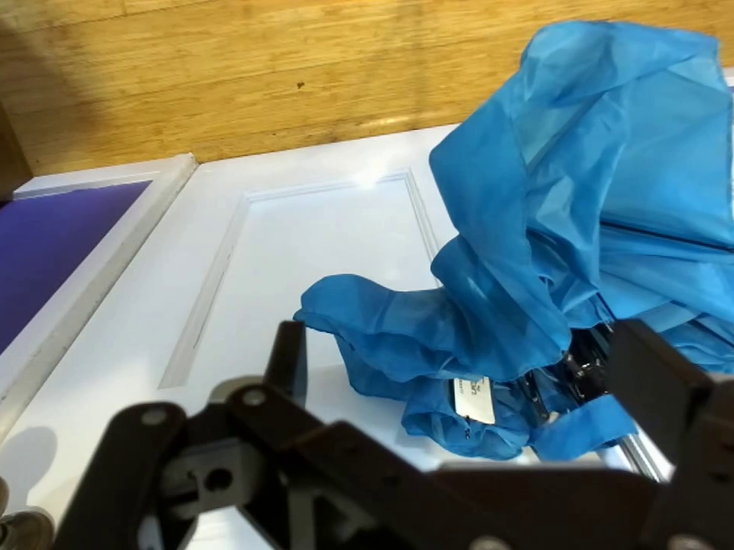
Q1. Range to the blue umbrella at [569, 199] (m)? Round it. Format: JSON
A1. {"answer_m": 0.33}

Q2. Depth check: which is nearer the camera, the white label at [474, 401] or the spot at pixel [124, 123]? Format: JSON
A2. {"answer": "white label at [474, 401]"}

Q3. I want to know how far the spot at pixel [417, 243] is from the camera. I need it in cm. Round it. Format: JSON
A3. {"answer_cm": 74}

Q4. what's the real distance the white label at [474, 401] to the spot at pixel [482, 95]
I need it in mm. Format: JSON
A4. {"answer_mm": 952}

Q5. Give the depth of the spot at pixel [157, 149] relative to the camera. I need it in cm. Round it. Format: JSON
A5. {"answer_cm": 120}

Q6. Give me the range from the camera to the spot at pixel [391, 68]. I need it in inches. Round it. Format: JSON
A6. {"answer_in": 45}

